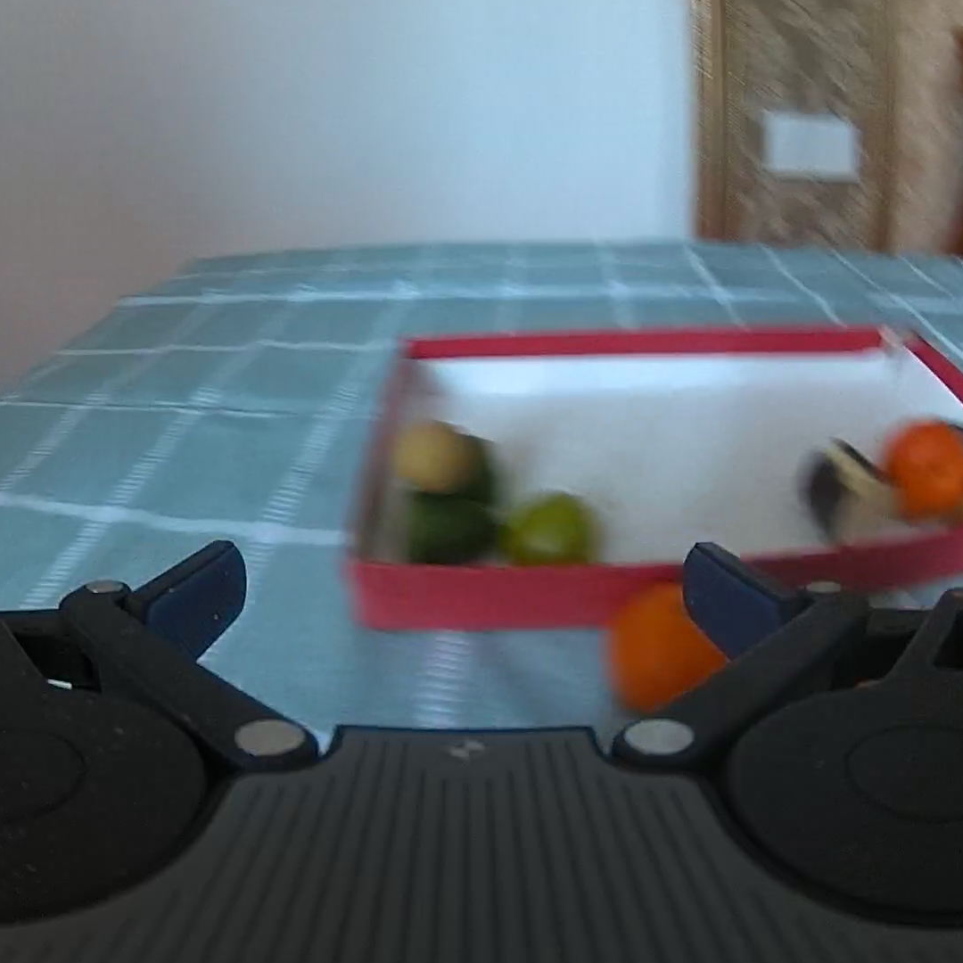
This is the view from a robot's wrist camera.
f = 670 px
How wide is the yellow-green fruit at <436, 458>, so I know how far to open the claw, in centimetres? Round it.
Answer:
Roughly 3 centimetres
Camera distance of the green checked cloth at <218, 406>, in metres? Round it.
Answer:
Roughly 0.39 metres
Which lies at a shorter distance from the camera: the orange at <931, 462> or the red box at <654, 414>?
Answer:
The orange
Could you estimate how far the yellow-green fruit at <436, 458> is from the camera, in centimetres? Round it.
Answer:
Roughly 24 centimetres
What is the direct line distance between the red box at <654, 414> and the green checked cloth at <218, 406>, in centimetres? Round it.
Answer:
Roughly 26 centimetres
